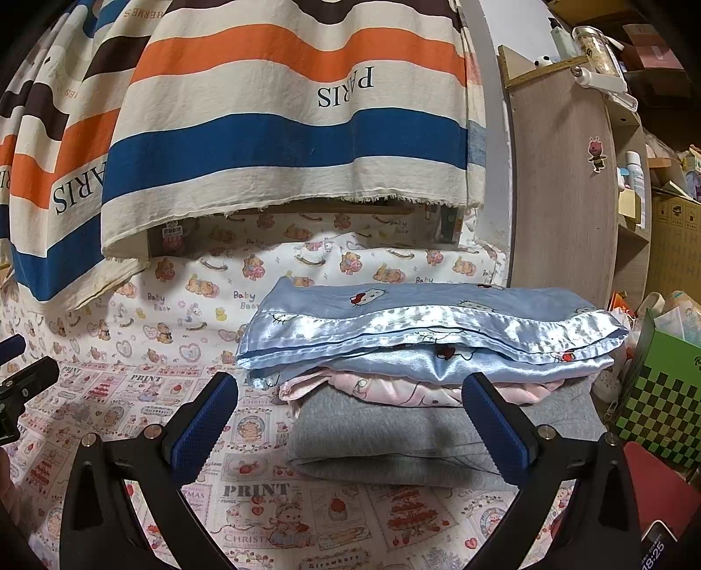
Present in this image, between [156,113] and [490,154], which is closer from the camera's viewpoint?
[156,113]

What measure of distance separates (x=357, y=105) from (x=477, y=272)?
0.313 meters

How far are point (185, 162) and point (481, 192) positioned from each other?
1.202ft

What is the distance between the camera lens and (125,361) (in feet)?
0.972

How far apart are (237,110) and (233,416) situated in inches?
12.79

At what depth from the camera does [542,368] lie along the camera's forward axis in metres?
0.136

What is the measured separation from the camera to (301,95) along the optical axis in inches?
11.20

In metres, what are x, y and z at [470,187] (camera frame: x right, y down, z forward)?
(0.161, -0.144, 0.315)

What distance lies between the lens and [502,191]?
40.8cm

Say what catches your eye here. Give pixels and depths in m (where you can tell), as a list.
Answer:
- striped cloth (285,131): 0.273 m
- green checkered box (657,408)

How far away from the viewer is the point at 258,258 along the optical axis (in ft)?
1.082

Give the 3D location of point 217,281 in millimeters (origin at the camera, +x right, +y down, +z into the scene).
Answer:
(-175, -18, 324)

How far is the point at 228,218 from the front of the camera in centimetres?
40.1

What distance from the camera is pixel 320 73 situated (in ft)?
0.964

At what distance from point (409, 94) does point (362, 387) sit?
12.80 inches

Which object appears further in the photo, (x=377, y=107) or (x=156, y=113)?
(x=377, y=107)

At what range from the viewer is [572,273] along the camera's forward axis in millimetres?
286

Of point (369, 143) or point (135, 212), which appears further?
point (369, 143)
